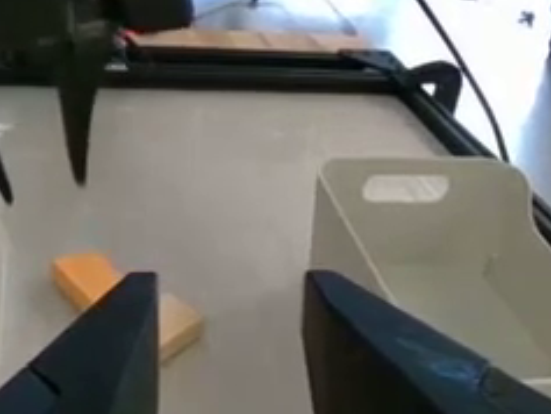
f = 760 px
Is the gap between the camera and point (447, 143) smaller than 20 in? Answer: No.
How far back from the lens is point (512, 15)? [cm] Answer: About 379.2 cm.
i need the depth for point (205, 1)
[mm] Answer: About 3366 mm.
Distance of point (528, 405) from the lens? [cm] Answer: About 7.3 cm.
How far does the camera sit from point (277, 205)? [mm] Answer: About 576 mm.
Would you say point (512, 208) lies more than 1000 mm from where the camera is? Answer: No.
